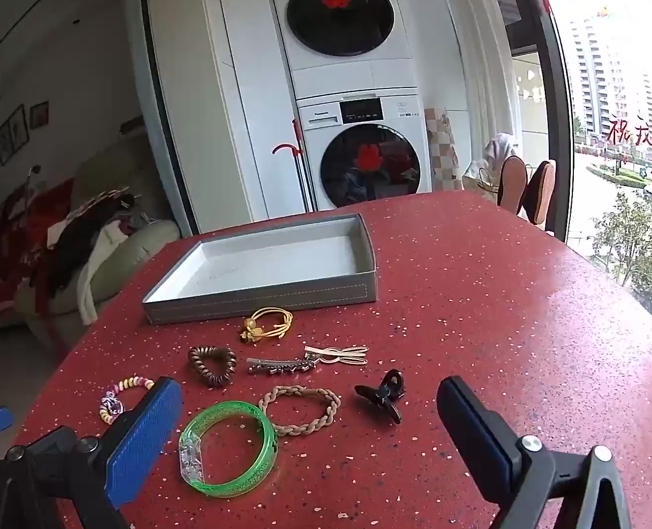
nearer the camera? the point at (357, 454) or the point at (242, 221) point at (357, 454)
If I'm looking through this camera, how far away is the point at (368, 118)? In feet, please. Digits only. 4
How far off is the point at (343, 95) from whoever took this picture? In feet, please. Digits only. 4
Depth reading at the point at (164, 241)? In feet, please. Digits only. 4
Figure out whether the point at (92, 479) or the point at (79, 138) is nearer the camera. point at (92, 479)
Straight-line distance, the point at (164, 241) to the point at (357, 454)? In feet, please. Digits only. 4
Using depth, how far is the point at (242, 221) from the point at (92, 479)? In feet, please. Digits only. 4
